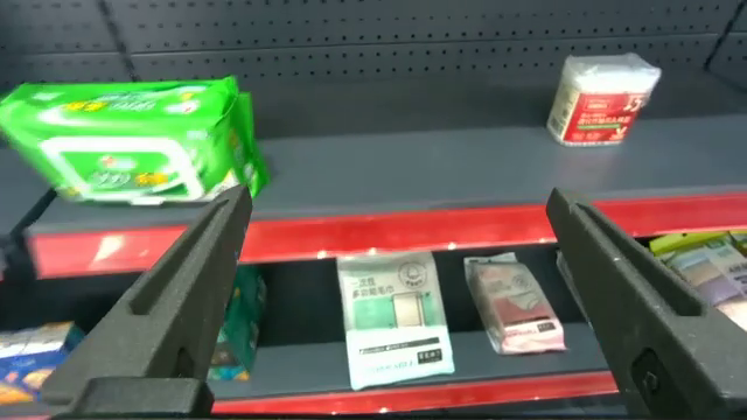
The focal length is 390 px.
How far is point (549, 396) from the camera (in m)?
0.694
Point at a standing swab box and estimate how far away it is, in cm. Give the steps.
Location: (601, 99)
Opposite edges: (590, 145), (616, 55)
Apparent size = sqrt((616 - 590)^2 + (145 - 55)^2) = 94 px
Actual size ≈ 9.8 cm
Distance = focal length * actual size / apparent size = 390 * 9.8 / 94 = 40.7 cm
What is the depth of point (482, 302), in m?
0.761
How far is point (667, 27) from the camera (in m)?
0.577
